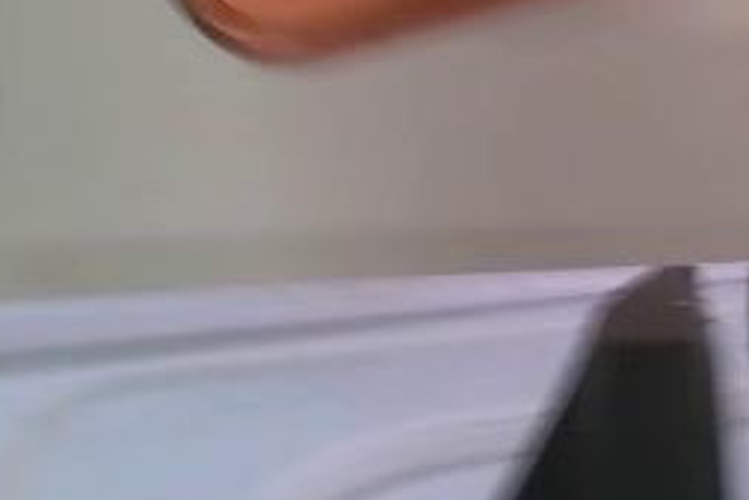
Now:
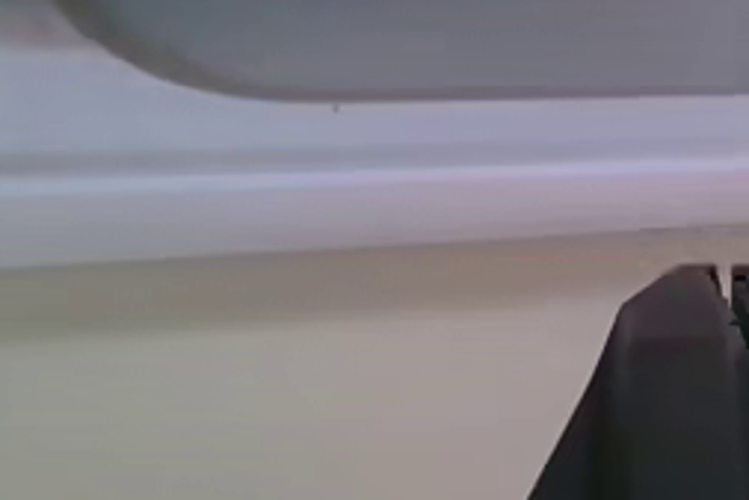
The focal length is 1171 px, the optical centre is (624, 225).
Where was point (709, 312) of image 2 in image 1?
on the gripper
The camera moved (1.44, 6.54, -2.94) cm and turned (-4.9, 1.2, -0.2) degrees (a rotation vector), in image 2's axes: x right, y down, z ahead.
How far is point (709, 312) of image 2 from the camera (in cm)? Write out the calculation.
Same point in image 1: it moves with the camera, so can't triangulate
Depth ≈ 8.4 cm
